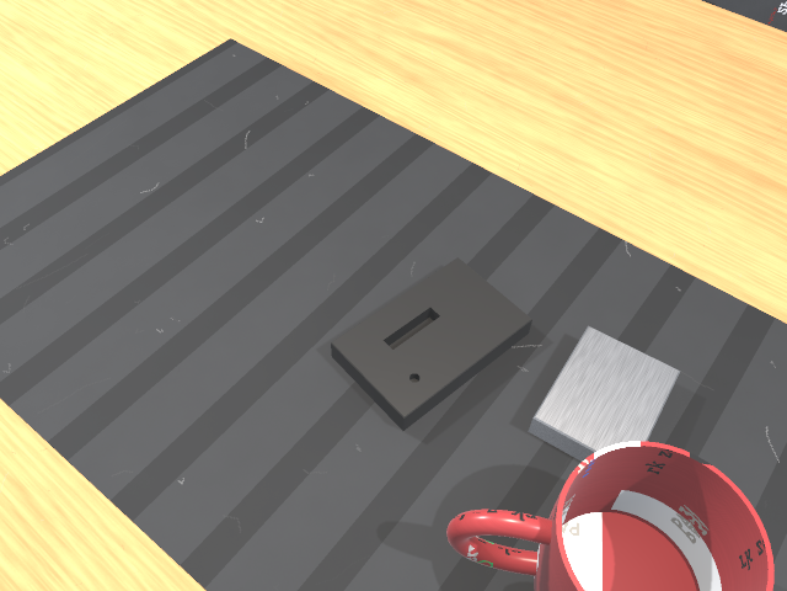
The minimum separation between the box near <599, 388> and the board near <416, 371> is 2.7 centimeters.
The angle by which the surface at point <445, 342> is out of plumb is 90 degrees.
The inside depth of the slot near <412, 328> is 0.9 centimeters.
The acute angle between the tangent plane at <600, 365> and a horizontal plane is 0 degrees.
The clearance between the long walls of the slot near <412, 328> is 0.8 centimeters.
